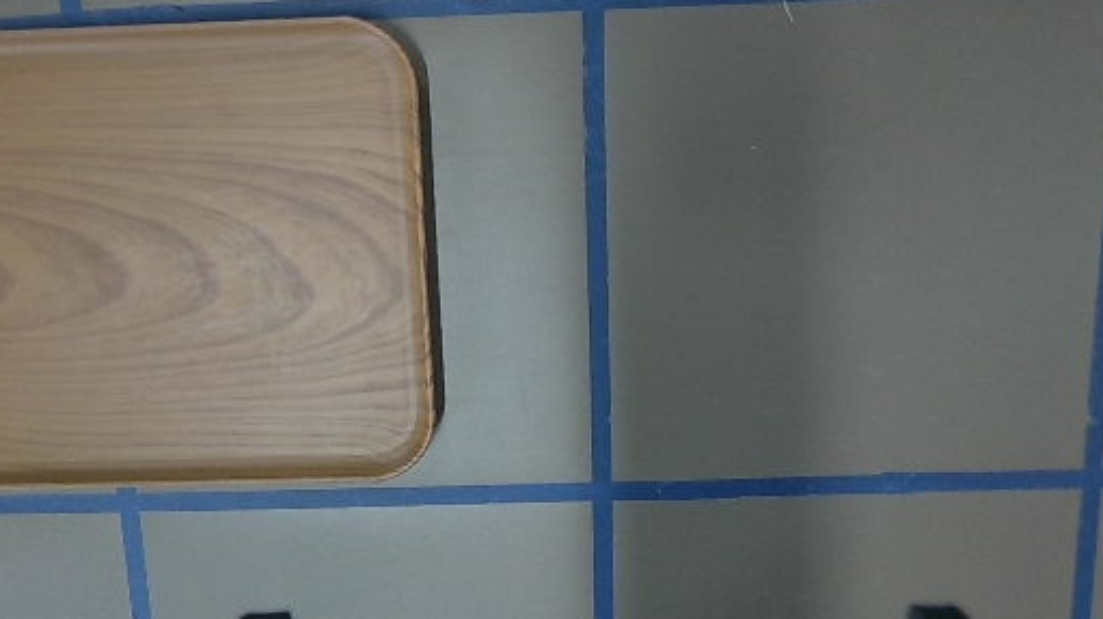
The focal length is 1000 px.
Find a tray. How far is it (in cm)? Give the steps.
Position in the image: (124, 251)
Endpoints: (122, 28), (130, 479)
Span in pixels = √((130 − 122)² + (479 − 28)²) = 451 px
Physical span ≈ 22.4 cm
Depth = focal length × physical span / span in pixels = 1000 × 22.4 / 451 = 49.7 cm
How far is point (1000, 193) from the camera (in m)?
0.468
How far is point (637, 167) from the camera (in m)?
0.472
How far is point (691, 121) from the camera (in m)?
0.467
